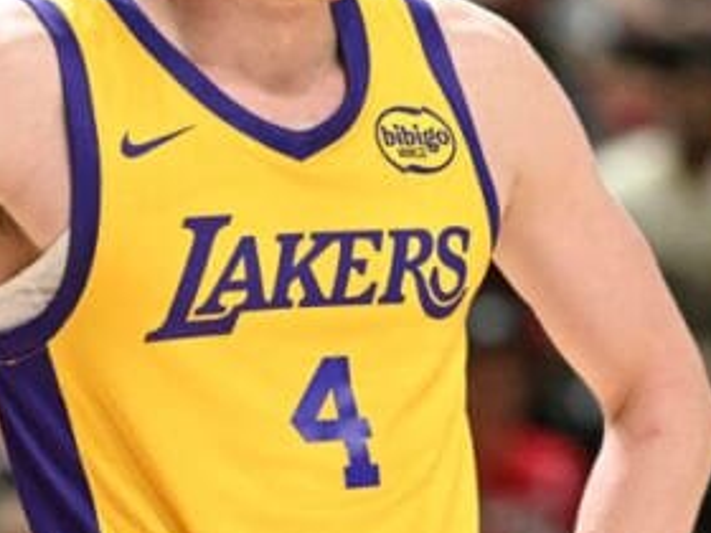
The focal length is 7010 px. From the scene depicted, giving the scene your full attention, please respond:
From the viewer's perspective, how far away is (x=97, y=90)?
7.34m

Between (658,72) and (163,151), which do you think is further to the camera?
(658,72)

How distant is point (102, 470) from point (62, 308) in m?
0.18

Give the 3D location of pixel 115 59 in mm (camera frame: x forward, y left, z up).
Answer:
(7419, 254, 219)

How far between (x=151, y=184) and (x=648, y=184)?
1536cm

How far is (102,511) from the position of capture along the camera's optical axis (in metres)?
7.31

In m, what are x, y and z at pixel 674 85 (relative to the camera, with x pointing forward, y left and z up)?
(23.16, -1.05, 0.60)

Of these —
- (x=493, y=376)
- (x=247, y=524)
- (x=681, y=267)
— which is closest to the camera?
(x=247, y=524)

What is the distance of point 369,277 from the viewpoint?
7387 millimetres

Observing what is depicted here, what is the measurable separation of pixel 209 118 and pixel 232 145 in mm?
39

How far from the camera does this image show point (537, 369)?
68.7 feet

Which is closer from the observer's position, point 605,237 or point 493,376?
point 605,237

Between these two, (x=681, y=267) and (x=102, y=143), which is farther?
(x=681, y=267)

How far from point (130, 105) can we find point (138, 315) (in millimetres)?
251

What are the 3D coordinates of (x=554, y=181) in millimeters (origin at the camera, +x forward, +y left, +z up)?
(7900, -225, 96)

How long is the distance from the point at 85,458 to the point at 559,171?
85cm

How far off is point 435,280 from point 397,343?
0.11m

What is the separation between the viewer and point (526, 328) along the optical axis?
68.5 ft

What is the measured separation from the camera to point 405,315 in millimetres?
7438

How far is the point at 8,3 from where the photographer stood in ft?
24.4

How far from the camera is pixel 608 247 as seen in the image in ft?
26.3

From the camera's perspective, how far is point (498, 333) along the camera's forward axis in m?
19.1

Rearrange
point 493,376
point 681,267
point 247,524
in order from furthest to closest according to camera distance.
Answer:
1. point 681,267
2. point 493,376
3. point 247,524
